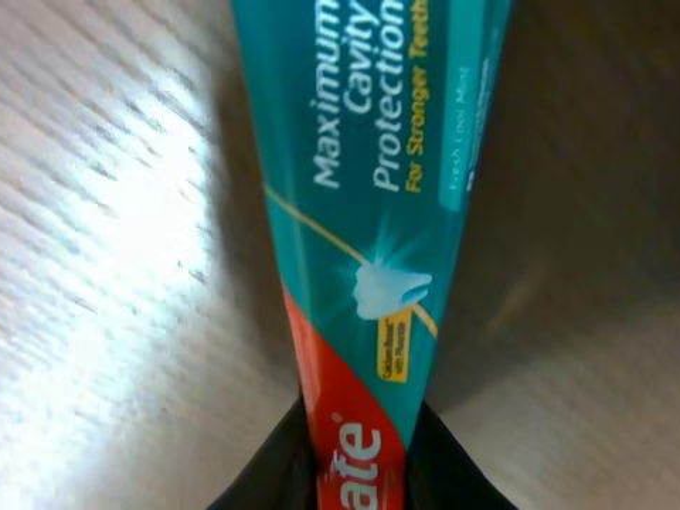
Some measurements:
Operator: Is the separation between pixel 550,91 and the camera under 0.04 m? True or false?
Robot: false
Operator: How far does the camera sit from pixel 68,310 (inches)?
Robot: 3.3 in
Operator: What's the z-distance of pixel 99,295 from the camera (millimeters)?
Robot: 81 mm
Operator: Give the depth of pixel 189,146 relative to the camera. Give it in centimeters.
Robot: 6.8 cm
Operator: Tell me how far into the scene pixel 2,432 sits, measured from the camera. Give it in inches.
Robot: 3.9 in
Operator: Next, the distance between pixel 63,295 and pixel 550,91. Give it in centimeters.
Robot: 8.6 cm
